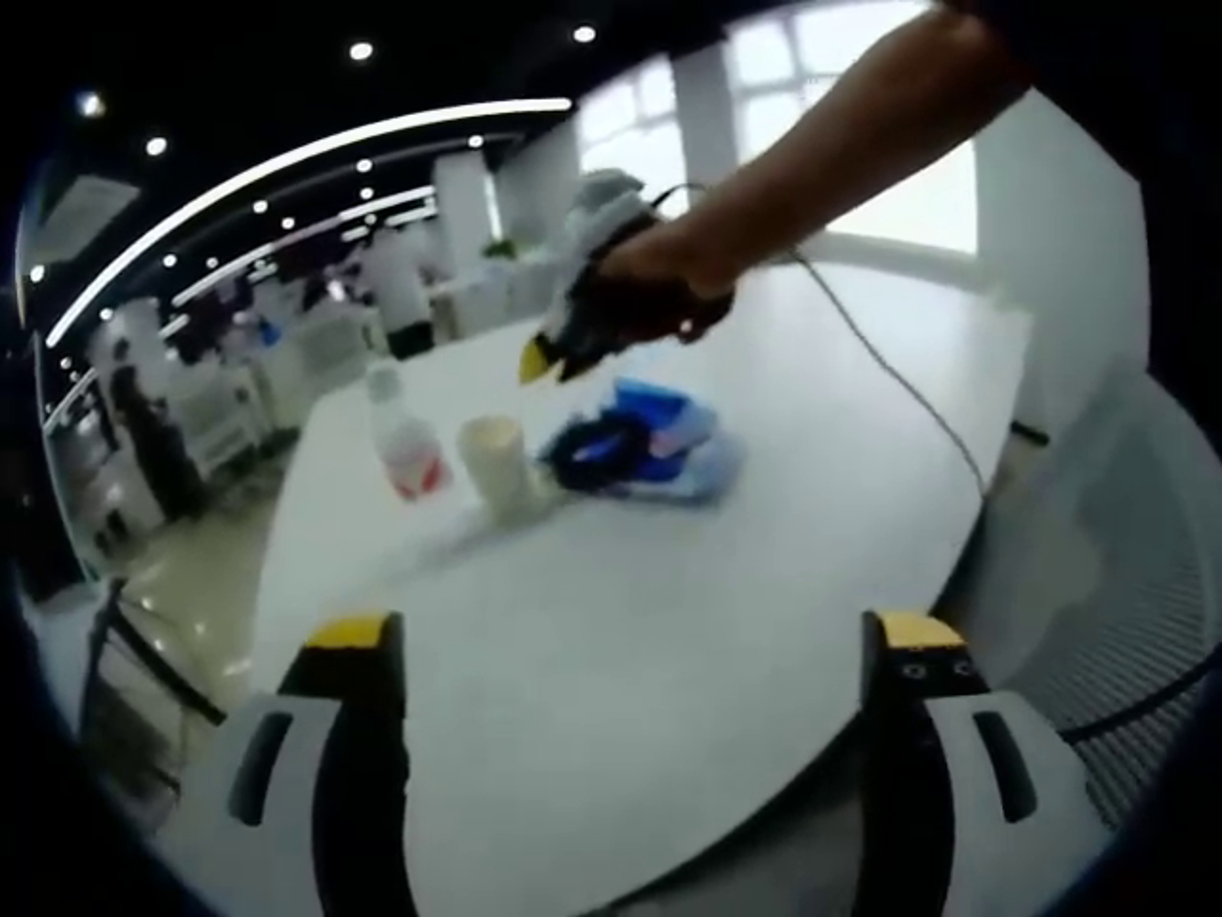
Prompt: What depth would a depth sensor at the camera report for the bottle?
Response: Around 11.6 inches

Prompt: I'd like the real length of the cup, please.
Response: Around 4.0 inches

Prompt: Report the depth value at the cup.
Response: Around 13.7 inches

